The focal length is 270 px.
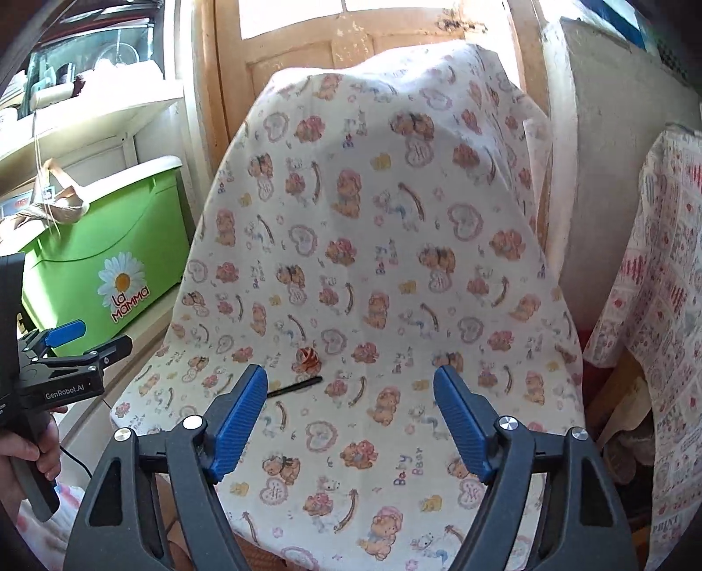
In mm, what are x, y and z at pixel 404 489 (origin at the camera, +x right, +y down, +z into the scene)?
(44, 159, 178)

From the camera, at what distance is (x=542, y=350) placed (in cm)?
27.1

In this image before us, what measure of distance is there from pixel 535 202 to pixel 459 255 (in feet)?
0.771

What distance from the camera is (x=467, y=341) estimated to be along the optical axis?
0.978 feet

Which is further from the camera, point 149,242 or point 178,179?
point 178,179

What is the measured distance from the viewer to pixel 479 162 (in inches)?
7.52

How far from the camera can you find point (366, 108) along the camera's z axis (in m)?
0.205

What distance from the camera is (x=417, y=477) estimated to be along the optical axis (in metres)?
0.186

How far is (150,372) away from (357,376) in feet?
1.058

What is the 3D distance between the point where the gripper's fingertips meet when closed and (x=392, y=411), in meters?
0.149

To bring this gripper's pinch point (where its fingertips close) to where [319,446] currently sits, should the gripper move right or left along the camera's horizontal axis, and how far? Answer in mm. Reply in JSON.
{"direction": "left", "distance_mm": 31}

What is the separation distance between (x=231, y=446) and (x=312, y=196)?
0.239 m

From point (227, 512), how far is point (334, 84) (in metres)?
0.426

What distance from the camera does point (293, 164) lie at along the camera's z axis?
24.7 cm

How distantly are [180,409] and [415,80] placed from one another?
1.520 feet

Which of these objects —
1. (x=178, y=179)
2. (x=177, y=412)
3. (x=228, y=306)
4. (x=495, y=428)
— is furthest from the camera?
(x=178, y=179)

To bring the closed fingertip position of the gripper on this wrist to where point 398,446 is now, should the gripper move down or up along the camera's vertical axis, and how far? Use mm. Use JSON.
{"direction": "down", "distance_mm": 100}

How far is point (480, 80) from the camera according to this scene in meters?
0.230

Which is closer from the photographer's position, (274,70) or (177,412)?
(177,412)

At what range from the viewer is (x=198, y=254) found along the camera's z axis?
0.311m

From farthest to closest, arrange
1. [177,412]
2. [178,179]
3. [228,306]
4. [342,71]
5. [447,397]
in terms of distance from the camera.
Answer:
[178,179], [228,306], [177,412], [342,71], [447,397]

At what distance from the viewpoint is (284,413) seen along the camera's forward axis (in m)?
0.261

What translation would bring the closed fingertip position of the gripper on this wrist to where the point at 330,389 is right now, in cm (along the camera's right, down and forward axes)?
(-2.4, 6.6, 15.4)

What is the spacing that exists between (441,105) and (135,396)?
52.1 cm

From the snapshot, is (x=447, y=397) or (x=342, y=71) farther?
(x=342, y=71)

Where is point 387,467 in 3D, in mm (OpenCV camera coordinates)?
(32, 149, 199)

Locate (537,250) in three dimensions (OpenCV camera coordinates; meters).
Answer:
(0.174, -0.042, 0.205)
